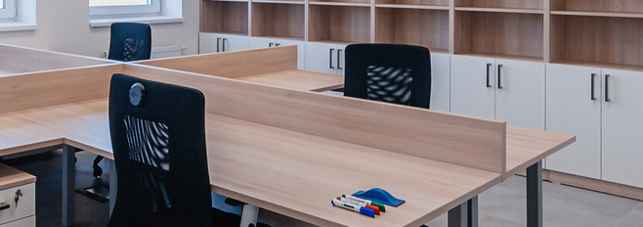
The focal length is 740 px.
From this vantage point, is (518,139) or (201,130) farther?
(518,139)

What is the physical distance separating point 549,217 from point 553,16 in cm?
141

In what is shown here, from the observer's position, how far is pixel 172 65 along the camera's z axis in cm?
395

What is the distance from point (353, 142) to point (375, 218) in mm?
852

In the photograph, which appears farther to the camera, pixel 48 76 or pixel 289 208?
pixel 48 76

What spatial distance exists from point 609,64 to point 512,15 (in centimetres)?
77

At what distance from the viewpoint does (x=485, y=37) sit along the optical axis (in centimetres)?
556

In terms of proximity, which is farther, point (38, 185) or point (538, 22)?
point (538, 22)

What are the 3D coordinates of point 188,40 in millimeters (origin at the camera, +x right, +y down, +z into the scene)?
(-1249, -682, 6854)

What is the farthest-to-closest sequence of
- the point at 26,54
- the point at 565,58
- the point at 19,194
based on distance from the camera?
the point at 565,58 > the point at 26,54 > the point at 19,194

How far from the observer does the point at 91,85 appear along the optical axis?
3.52 metres

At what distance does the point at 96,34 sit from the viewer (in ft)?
19.5

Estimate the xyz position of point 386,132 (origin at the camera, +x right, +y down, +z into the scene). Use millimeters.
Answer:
(224, 67, 2679)

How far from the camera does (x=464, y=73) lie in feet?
17.3

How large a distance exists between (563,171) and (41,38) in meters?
3.83

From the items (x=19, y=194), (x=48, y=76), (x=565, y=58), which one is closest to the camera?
(x=19, y=194)

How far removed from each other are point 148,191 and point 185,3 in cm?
479

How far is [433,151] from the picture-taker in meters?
2.56

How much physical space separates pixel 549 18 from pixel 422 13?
3.92 feet

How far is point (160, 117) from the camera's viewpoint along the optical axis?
82.9 inches

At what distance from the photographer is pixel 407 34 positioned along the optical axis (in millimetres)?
5920

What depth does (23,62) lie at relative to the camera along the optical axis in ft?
14.2

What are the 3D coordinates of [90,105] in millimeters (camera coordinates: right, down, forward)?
(-1096, -39, 3422)
